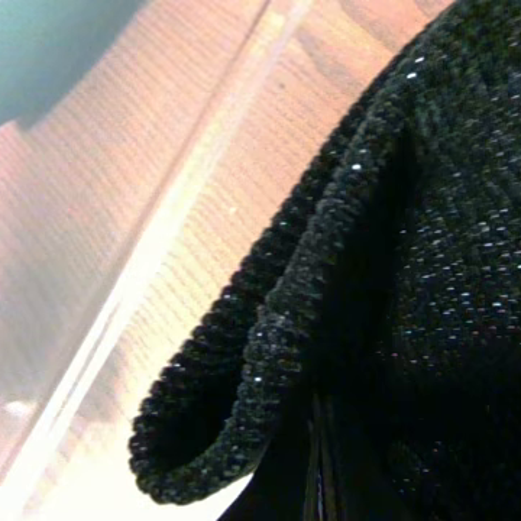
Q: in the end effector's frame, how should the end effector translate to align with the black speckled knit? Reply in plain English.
It needs 0.051 m to the right and 0.015 m up.
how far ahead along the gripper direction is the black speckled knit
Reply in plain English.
Around 0.040 m forward.
